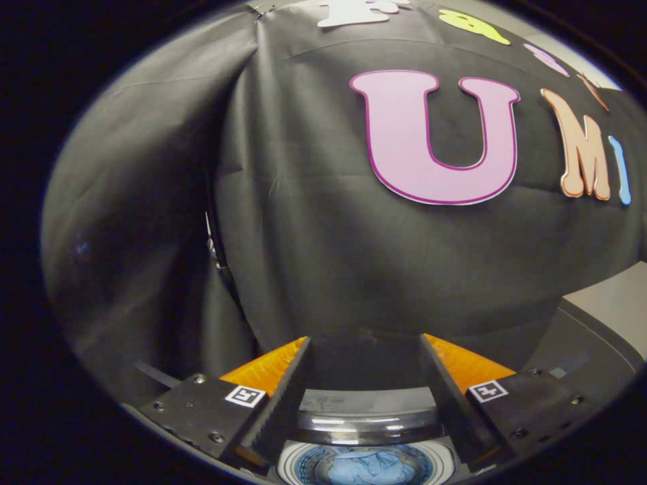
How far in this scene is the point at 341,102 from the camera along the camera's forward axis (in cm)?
24.7

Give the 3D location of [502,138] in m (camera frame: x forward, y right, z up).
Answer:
(0.195, 0.231, 0.173)

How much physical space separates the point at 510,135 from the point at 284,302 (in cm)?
45.1

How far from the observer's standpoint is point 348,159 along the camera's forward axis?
0.271 metres

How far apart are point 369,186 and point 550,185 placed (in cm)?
28.9

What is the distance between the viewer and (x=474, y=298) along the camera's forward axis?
0.896 ft

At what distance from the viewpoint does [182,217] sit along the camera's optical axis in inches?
10.86

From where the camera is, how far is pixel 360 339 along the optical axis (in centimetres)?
33.3

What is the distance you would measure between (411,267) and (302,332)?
0.220 meters

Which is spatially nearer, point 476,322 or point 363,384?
point 476,322

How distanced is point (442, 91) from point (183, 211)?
407mm

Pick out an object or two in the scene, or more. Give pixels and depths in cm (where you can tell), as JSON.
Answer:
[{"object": "thin cable", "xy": [219, 256]}, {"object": "black cloth wall", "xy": [337, 256], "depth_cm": 30.8}]

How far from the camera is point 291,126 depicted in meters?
0.276

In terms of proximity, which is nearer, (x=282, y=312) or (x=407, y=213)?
(x=407, y=213)

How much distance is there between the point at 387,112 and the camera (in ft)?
0.761

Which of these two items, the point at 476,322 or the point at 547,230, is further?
the point at 476,322

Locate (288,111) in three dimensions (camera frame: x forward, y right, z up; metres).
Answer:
(0.270, -0.063, 0.219)

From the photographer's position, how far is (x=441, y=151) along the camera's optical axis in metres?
0.233
